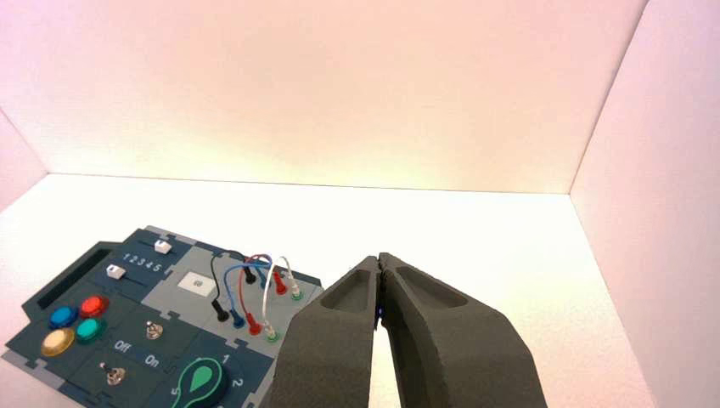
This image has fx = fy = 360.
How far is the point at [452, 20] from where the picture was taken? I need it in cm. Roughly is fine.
~49 centimetres.
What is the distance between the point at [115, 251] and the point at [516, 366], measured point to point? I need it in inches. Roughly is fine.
~23 inches.
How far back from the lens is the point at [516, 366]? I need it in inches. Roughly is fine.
~3 inches.
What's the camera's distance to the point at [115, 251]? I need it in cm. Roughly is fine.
~52 centimetres.
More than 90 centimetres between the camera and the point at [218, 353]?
No.
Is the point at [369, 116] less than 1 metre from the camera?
Yes.
